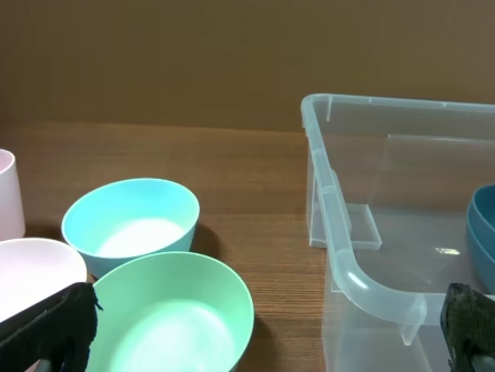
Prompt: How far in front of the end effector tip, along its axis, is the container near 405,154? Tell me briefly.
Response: The container near 405,154: 293 mm.

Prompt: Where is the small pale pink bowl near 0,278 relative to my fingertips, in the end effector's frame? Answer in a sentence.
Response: The TCP reaches the small pale pink bowl near 0,278 after a tool-frame translation of 217 mm to the left, 129 mm down and 148 mm forward.

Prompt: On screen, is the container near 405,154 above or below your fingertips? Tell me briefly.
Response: The container near 405,154 appears above the fingertips in the image.

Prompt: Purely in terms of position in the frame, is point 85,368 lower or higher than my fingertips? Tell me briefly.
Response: In the frame, point 85,368 appears lower than the fingertips.

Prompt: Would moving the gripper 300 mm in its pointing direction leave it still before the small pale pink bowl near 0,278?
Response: no

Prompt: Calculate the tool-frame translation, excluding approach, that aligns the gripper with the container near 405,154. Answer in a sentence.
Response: To center the container near 405,154 on the tool axis, the gripper moves 147 mm to the right and 84 mm down.

